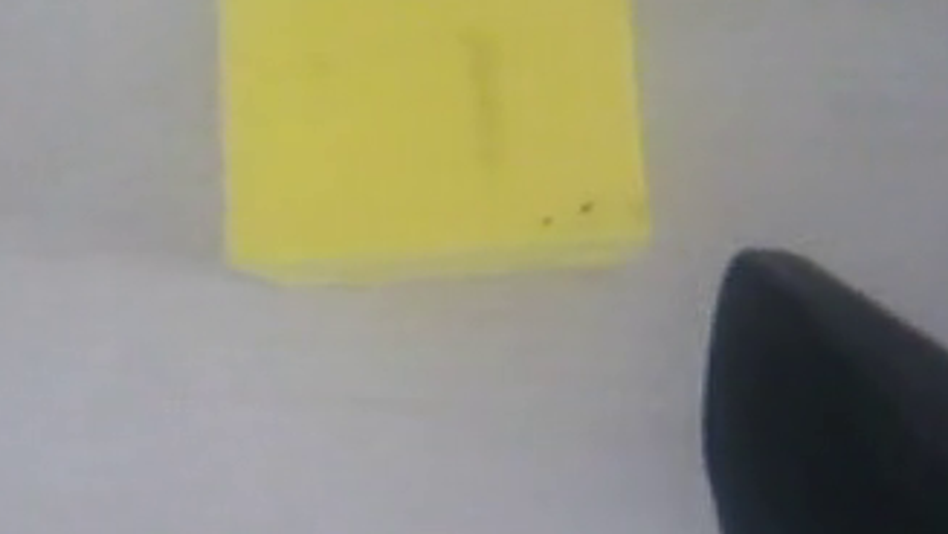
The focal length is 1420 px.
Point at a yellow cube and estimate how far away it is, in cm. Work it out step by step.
Pixel: (427, 4)
Edges: (226, 79), (630, 45)
Span in pixels = √((630 - 226)² + (79 - 45)²) = 405 px
Real span ≈ 6.2 cm
Depth = focal length × real span / span in pixels = 1420 × 6.2 / 405 = 21.7 cm
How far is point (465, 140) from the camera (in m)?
0.213
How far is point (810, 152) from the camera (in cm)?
26.3
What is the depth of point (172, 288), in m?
0.272
